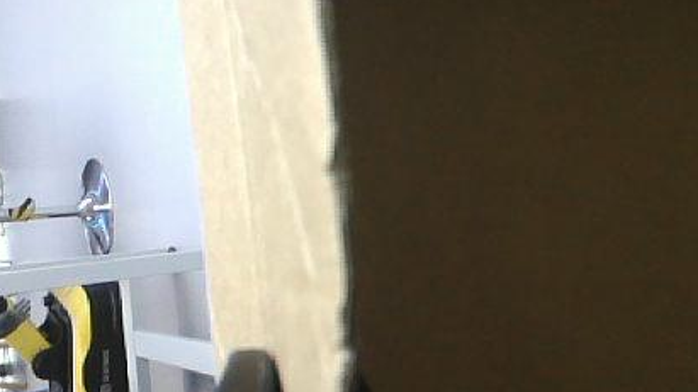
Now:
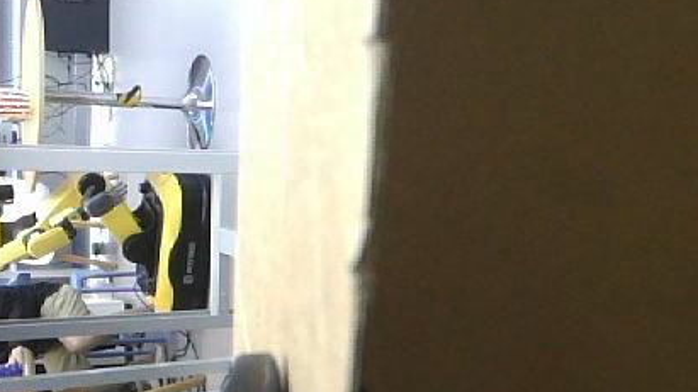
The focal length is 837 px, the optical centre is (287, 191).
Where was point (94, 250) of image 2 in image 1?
[0, 372]
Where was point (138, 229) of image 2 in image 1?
[46, 345]
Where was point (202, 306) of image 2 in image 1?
out of view
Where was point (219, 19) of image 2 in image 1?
[106, 122]
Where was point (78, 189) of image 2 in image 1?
out of view
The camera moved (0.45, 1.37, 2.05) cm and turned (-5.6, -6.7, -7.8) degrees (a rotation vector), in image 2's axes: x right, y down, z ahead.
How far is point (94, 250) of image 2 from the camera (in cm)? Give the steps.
In image 1: (0, 372)
Lens distortion: small
With the camera's turn undone = (0, 372) rotated by (5.6, 6.7, 7.8) degrees = (93, 251)
Parallax in x = 93 - 94 = -1 px, too small to triangulate
Depth ≈ 367.5 cm
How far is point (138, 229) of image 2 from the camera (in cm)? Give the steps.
In image 1: (46, 345)
Lens distortion: small
With the camera's turn undone = (46, 345) rotated by (5.6, 6.7, 7.8) degrees = (139, 233)
Parallax in y = 233 - 229 = 4 px, too small to triangulate
Depth ≈ 330.4 cm
